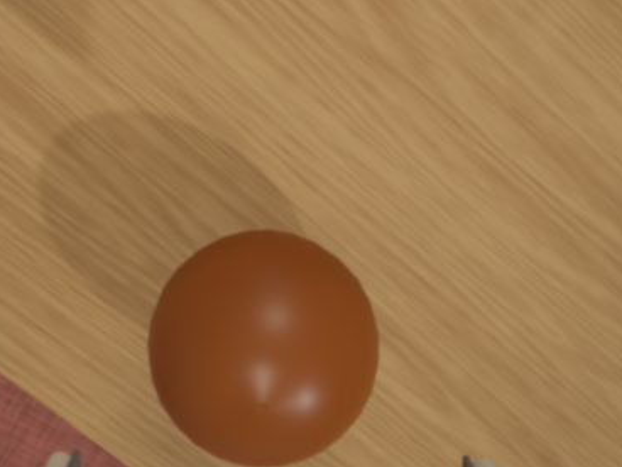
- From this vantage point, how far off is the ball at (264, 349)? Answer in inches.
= 7.3
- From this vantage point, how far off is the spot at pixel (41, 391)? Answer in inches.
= 10.1
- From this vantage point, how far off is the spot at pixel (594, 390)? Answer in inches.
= 10.5
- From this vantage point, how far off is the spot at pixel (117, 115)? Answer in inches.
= 8.9
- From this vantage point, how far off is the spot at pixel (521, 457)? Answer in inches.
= 10.8
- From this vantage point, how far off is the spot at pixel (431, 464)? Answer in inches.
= 10.7
